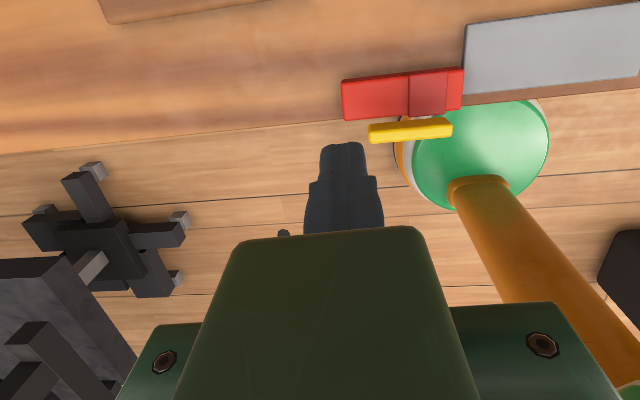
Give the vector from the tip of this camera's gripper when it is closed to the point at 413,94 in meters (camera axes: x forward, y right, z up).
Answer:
(0.084, 0.062, 0.061)

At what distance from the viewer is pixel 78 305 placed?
0.872 meters

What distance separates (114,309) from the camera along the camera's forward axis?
1664 millimetres

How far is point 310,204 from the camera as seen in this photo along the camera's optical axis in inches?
4.63

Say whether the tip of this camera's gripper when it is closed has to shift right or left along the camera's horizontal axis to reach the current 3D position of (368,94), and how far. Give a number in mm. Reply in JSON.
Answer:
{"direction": "right", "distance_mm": 27}

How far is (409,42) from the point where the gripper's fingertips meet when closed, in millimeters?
145

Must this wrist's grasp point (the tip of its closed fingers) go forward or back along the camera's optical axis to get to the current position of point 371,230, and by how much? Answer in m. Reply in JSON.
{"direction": "back", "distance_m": 0.117}

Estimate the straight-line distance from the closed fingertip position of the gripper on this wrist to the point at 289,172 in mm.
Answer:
1001

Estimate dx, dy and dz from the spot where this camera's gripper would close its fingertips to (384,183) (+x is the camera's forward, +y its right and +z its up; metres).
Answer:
(0.983, 0.221, 0.037)

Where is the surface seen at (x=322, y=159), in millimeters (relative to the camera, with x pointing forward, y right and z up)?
(149, 1, 19)

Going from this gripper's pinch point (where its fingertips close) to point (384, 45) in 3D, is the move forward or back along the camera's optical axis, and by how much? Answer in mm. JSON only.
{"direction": "forward", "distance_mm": 87}

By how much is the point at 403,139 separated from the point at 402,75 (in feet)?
0.198

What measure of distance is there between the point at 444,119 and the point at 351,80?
0.265 ft

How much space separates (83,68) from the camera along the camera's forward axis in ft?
0.925

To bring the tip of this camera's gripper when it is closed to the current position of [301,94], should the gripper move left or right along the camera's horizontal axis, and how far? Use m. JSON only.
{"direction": "left", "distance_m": 0.028}

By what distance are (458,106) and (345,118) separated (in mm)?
91

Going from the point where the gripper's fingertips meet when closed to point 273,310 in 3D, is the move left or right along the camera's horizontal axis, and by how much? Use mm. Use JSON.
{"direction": "left", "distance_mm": 18}

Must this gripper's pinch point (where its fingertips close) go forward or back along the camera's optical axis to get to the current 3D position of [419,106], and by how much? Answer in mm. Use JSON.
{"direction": "forward", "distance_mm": 89}

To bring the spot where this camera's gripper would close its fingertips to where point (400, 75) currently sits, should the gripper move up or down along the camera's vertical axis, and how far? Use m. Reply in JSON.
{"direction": "up", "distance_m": 0.076}

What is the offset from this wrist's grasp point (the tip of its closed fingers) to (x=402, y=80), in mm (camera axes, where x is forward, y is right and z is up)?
(82, 52, 71)
